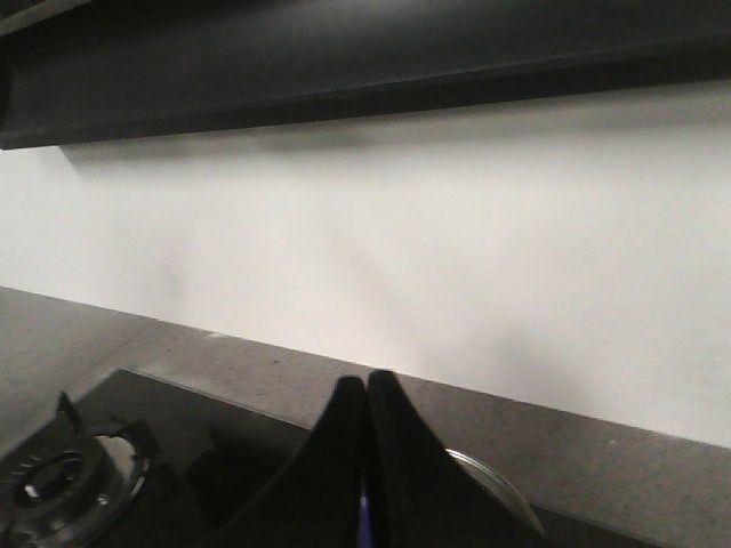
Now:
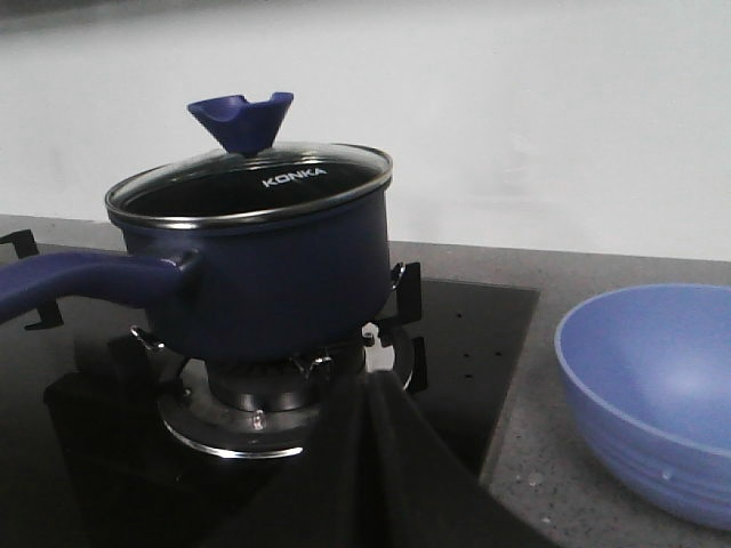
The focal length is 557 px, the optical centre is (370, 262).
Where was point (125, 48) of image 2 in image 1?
[220, 183]
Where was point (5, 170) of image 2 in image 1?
[127, 279]
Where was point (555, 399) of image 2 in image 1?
out of view
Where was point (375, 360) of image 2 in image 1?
out of view
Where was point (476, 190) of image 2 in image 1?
[652, 371]
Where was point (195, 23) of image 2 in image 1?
[290, 164]
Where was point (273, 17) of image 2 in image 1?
[376, 164]
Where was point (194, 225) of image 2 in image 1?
out of view
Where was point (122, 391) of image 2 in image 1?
out of view
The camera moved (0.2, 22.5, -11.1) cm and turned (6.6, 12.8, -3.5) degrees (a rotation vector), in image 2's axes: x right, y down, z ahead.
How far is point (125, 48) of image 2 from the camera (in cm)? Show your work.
Match in image 1: (220, 183)
Lens distortion: small
With the camera's turn undone = (220, 183) rotated by (-6.6, -12.8, 3.5) degrees = (82, 230)
Shift in y = 230 - 48 = 182 px
Pixels from centre = 230 - 262 = -32 px
Depth = (focal length * move down - pixels from centre * move ahead) / shift = (557 * 22.5 - (-32) * (-11.1)) / 182 = (12532.5 - 355.2) / 182 = 12177.3 / 182 = 66.9 cm
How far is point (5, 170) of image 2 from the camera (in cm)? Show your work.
Match in image 1: (127, 279)
Lens distortion: small
With the camera's turn undone = (127, 279) rotated by (-6.6, -12.8, 3.5) degrees = (-46, 330)
Shift in y = 330 - 170 = 160 px
Pixels from centre = 330 - 262 = 68 px
Depth = (focal length * move down - pixels from centre * move ahead) / shift = (557 * 22.5 - 68 * (-11.1)) / 160 = (12532.5 - (-754.8)) / 160 = 13287.3 / 160 = 83.0 cm
